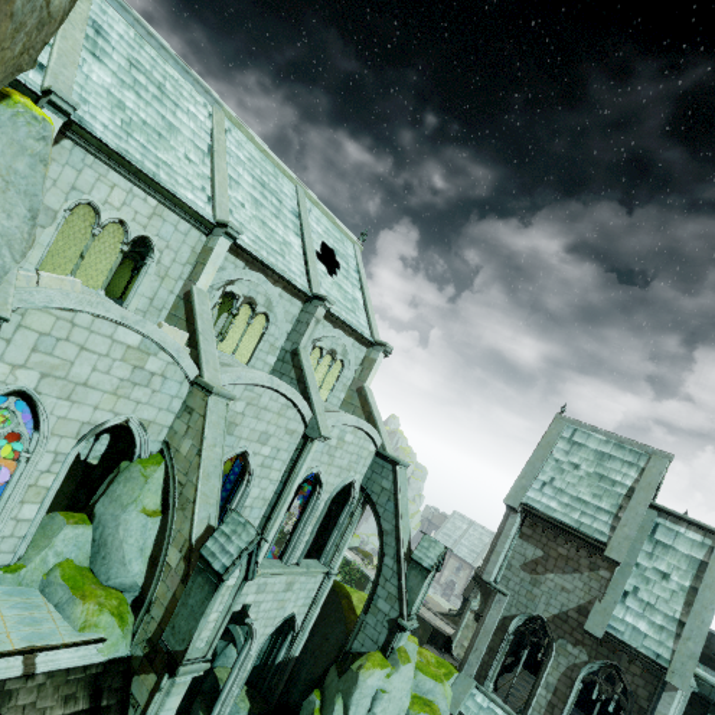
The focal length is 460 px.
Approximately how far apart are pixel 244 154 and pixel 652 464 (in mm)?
24344

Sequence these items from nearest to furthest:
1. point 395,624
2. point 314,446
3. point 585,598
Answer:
point 314,446 → point 395,624 → point 585,598

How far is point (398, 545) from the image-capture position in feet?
68.6

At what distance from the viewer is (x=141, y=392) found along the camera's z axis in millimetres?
12833

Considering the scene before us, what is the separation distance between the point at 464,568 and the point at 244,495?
7192 cm

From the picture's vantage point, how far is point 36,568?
11567 millimetres

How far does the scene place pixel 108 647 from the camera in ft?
36.3

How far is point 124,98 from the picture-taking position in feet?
49.4

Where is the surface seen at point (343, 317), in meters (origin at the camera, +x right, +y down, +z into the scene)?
(-0.76, -1.99, 23.31)

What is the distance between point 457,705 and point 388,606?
6.27 metres

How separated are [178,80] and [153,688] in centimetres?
2057

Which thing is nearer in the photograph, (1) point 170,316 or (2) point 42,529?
(2) point 42,529

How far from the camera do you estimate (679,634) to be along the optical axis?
1948 cm

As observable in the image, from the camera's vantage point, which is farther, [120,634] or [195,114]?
[195,114]

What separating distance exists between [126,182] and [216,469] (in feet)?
30.3

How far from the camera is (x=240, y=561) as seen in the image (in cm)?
1070

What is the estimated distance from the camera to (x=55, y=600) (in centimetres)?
1125

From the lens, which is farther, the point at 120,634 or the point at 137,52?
the point at 137,52

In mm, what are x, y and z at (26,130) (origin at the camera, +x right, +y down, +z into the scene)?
(-4639, -3169, 6291)

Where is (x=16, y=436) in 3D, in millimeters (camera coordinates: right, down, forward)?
(-17770, 4092, 23164)

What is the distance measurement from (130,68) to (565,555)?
2714cm

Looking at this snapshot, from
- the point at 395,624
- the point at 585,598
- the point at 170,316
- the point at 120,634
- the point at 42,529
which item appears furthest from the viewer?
the point at 585,598

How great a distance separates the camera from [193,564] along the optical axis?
1155 cm
